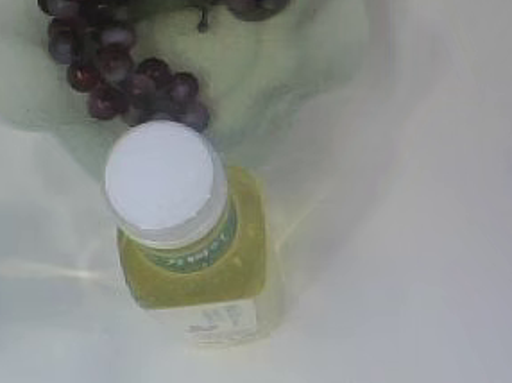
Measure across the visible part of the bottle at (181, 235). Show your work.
Physical span: about 6.0 cm
Edge pixels: (119, 249), (264, 217)
Span in pixels = sqrt((264 - 119)^2 + (249 - 217)^2) = 148 px
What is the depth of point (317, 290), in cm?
47.8
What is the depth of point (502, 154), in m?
0.484
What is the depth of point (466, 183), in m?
0.482
